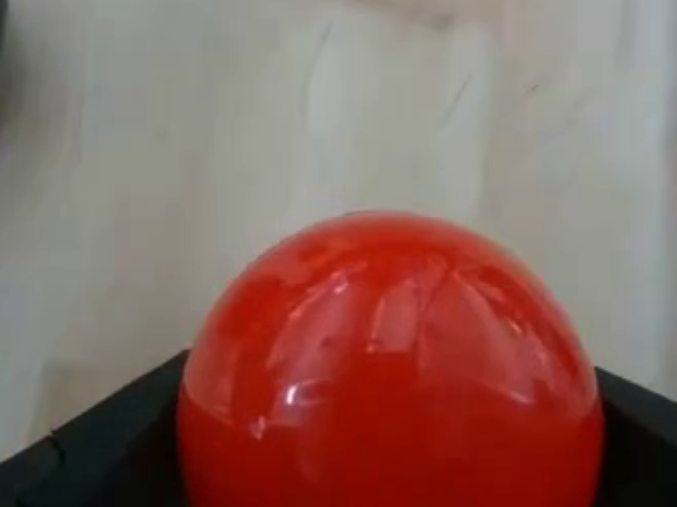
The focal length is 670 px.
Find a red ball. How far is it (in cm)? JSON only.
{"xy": [392, 412], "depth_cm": 6.7}
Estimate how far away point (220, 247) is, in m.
0.142
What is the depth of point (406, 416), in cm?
6.7
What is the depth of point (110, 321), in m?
0.136
